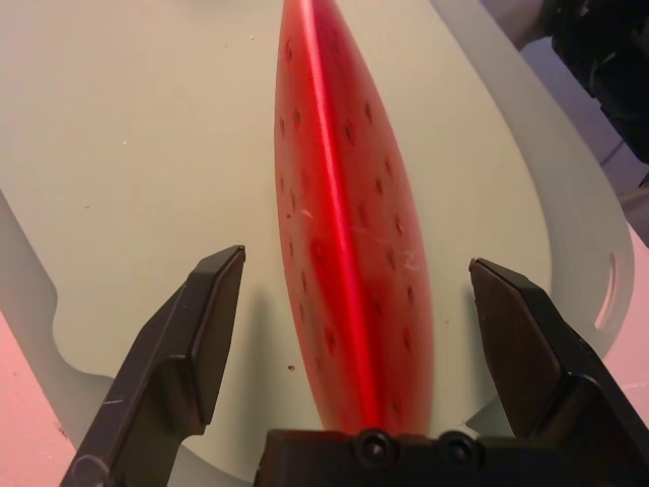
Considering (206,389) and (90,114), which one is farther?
(90,114)

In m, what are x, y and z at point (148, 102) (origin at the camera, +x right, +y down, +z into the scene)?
(-0.075, -0.061, 0.170)

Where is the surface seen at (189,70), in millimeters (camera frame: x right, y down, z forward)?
(-58, -75, 171)

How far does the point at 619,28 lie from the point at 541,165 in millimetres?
210

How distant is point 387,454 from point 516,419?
5.0 cm

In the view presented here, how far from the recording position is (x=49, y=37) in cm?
17.7

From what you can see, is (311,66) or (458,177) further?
(458,177)

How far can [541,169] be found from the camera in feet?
0.541

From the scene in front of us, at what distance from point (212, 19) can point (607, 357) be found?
8.44 inches

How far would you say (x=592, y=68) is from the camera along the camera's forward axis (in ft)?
1.040

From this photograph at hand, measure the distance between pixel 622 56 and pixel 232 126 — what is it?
29.9 cm

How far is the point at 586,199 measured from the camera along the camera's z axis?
0.163 meters

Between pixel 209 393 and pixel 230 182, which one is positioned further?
pixel 230 182

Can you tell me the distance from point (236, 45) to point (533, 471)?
17.8 centimetres

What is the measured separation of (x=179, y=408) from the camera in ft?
0.275

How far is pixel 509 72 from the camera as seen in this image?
0.567 ft

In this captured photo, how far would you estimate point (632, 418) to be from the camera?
2.78 inches

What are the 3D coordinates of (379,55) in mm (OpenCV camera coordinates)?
(23, -79, 167)

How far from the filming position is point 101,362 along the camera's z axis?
15.4 centimetres

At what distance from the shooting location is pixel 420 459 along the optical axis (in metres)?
0.060

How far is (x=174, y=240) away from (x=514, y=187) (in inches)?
5.43
